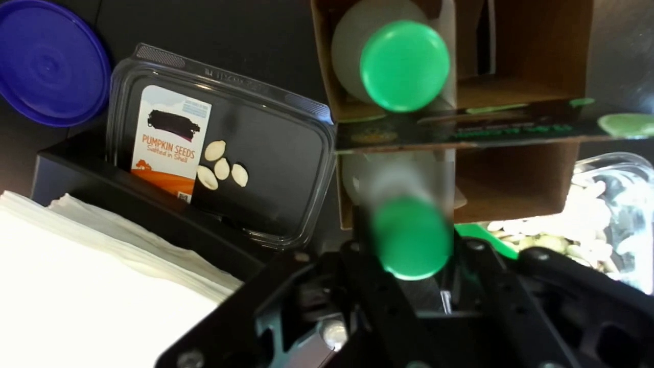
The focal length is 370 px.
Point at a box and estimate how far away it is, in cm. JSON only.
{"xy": [523, 189], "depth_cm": 19.6}
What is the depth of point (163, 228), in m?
0.280
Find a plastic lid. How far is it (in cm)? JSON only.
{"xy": [405, 56], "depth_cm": 11.5}
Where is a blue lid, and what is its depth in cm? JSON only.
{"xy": [55, 72], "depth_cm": 27.5}
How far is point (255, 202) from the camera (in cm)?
30.7
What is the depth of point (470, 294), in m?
0.113
